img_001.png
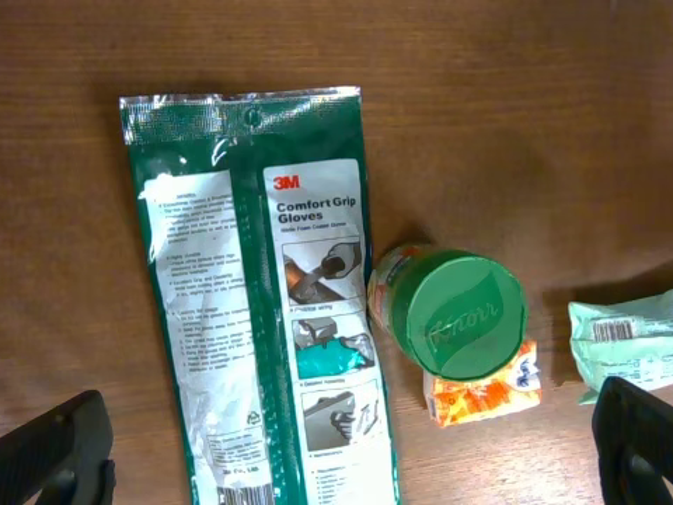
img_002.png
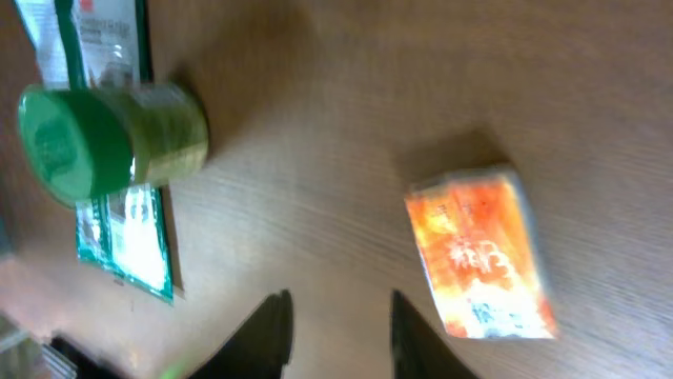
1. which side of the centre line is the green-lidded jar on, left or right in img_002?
left
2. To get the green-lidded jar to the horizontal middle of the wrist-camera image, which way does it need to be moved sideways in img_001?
left
